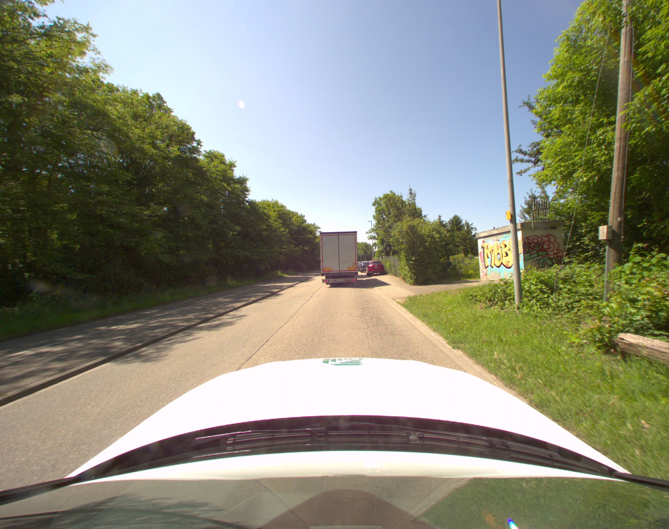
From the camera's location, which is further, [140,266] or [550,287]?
[140,266]

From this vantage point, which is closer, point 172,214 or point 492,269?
point 492,269

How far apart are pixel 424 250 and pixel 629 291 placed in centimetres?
1112

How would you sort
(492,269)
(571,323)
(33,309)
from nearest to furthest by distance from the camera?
1. (571,323)
2. (33,309)
3. (492,269)

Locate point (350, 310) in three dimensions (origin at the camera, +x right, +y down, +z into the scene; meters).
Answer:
(0.37, 1.54, 8.15)

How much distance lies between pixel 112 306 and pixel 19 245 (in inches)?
198

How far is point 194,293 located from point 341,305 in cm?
1087

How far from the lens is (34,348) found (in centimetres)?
570

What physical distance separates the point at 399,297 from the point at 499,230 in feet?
20.2

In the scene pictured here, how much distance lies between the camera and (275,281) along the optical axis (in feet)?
87.9

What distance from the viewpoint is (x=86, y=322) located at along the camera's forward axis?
8671 mm

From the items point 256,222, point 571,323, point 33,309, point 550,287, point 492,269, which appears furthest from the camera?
point 256,222

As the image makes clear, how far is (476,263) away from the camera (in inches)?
687

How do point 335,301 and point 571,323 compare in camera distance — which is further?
point 335,301

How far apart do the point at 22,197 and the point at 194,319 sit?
311 inches

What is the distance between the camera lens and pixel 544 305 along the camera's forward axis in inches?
205

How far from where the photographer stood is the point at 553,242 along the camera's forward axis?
1067 cm

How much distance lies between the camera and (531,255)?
1071 centimetres

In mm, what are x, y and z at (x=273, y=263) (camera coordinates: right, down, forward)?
(-10709, 143, 40611)

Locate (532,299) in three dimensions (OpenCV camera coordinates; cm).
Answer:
(414, 77, 535)

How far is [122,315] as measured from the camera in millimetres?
9781

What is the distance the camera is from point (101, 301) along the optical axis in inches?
416

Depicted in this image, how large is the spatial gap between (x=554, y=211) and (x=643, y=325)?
36.0ft
